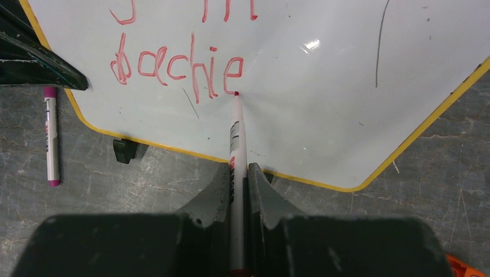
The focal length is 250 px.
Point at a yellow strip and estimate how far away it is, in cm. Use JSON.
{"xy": [433, 118], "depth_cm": 17.5}
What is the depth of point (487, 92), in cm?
28.2
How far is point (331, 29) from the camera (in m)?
0.145
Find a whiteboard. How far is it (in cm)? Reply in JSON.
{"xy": [342, 77], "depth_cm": 16.6}
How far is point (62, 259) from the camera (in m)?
0.031
